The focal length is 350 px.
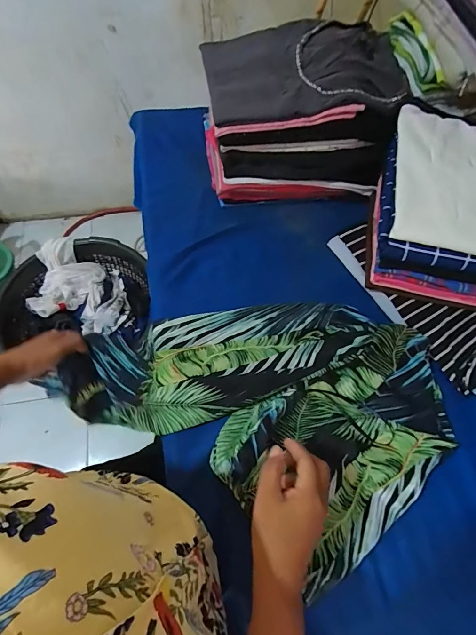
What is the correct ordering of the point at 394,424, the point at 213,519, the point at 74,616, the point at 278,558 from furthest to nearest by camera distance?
1. the point at 394,424
2. the point at 213,519
3. the point at 278,558
4. the point at 74,616

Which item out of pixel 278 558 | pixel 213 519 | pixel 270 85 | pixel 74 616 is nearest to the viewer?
pixel 74 616

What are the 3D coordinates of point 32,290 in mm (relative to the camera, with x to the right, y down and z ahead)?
(-675, -89, 1155)

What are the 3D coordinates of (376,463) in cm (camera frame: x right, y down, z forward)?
(17.3, 18.1, 43.8)

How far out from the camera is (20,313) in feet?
3.77

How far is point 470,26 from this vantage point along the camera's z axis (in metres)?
0.50

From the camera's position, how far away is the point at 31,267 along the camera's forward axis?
114.2 cm

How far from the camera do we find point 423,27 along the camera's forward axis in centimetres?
58.0

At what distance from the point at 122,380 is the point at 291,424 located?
10.57 inches

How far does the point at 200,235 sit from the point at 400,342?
0.34 metres

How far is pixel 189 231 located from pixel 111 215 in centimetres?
124.6

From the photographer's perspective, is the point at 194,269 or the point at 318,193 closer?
the point at 194,269

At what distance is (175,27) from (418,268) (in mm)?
1060

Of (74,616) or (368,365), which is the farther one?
(368,365)

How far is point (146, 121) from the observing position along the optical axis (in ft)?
2.18

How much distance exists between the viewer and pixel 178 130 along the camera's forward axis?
64.5cm

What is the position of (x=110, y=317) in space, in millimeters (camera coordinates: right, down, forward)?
(-412, -1, 1135)

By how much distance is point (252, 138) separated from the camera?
0.52 m

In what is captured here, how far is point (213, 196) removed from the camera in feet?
1.99

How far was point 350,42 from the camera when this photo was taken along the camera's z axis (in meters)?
0.54

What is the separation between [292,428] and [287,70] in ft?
1.71

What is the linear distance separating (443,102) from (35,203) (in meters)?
1.63

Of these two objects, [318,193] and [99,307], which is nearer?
[318,193]
